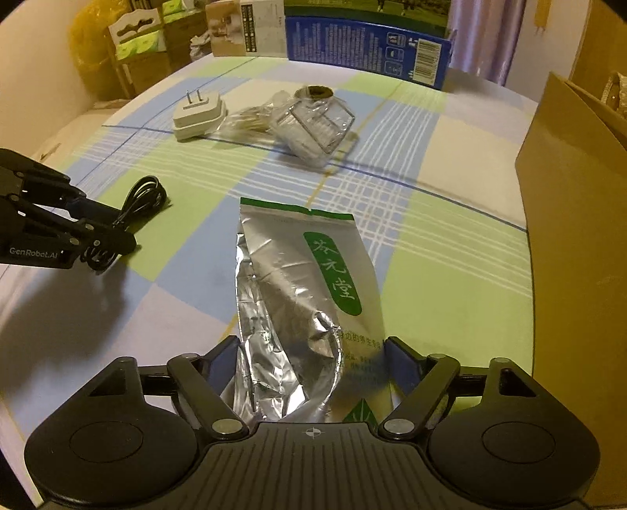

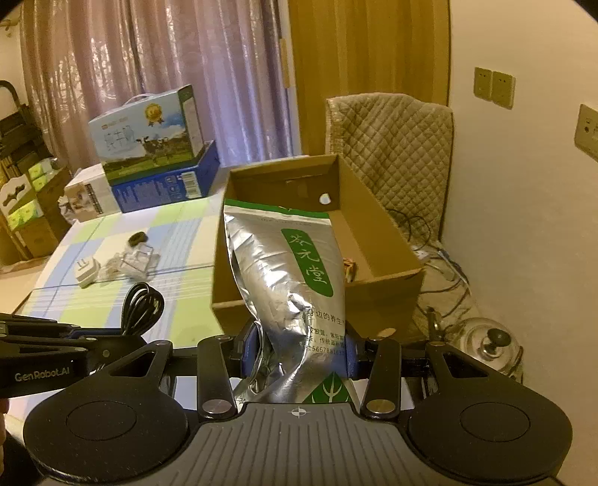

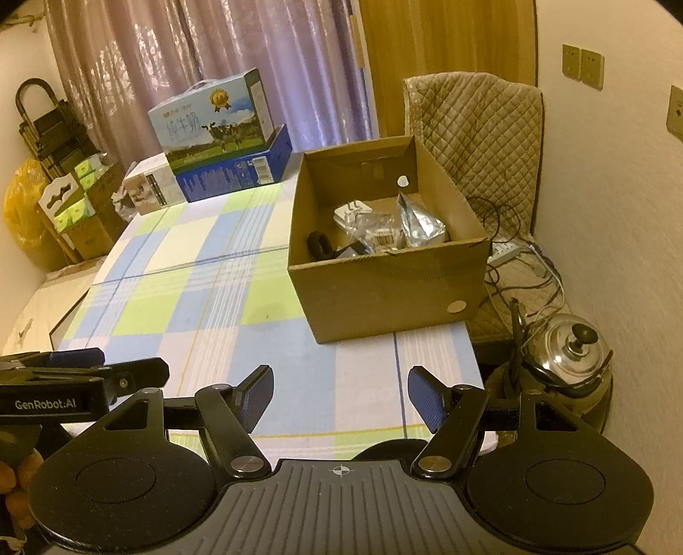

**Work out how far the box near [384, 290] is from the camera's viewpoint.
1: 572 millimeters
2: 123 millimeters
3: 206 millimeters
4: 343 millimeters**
4: 343 millimeters

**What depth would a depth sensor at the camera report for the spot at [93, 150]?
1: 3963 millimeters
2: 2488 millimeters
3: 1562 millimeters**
3: 1562 millimeters

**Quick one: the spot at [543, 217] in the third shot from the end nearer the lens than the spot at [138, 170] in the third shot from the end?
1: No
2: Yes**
2: Yes

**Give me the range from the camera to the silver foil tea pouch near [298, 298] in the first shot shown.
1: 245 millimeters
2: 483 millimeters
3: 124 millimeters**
3: 124 millimeters

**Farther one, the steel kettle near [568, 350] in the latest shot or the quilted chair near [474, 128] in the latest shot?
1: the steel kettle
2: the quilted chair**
2: the quilted chair

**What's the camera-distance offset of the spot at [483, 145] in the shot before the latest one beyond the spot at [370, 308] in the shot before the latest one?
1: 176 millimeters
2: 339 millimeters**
2: 339 millimeters

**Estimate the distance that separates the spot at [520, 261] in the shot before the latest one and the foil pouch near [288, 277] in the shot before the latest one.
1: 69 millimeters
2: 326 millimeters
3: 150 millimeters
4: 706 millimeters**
4: 706 millimeters

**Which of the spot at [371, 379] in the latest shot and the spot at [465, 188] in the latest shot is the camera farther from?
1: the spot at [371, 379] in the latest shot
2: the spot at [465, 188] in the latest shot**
2: the spot at [465, 188] in the latest shot

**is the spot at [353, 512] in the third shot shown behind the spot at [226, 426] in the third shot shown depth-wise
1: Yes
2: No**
2: No

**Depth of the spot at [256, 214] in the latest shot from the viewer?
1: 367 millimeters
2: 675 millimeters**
2: 675 millimeters

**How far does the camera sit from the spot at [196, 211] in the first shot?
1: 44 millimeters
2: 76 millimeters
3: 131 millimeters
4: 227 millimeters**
4: 227 millimeters

